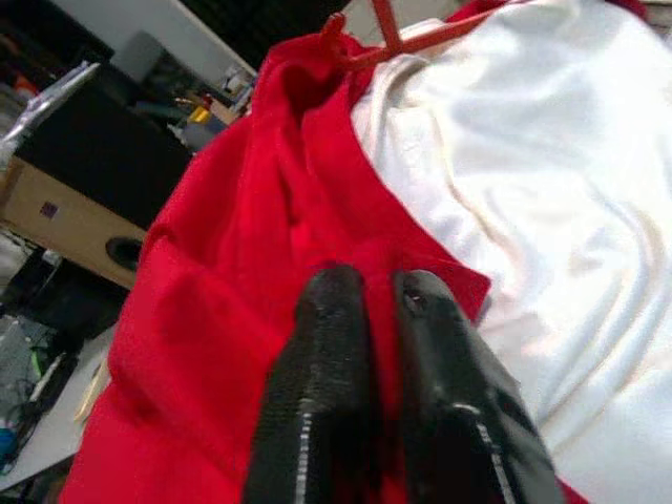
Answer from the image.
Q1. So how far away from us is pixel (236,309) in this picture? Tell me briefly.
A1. Approximately 125mm.

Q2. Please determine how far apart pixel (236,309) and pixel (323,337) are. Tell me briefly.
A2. Around 64mm, point to point.

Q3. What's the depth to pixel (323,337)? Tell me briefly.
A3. Its depth is about 67mm.

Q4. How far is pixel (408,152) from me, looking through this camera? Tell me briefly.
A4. Close to 149mm.

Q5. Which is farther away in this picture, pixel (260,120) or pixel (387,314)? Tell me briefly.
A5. That would be pixel (260,120).

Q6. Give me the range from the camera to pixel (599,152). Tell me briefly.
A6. 124mm.

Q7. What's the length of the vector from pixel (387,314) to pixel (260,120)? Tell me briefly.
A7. 156mm

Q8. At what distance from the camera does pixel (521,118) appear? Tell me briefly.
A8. Around 138mm.

